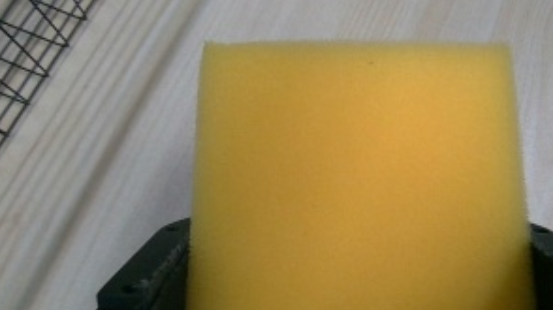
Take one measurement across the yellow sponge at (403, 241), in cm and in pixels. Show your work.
Physical size ≈ 6.7 cm
Opposite edges: (192, 241), (527, 241)
Size in the image = 527 - 192 = 335 px
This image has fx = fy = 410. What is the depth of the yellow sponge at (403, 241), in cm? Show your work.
Distance = focal length × physical size / size in the image = 410 × 6.7 / 335 = 8.2 cm
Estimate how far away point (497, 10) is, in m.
0.17
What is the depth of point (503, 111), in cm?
8.4
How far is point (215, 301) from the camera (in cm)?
7.8
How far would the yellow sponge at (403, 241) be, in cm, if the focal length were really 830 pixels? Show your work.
Distance = focal length × physical size / size in the image = 830 × 6.7 / 335 = 16.6 cm
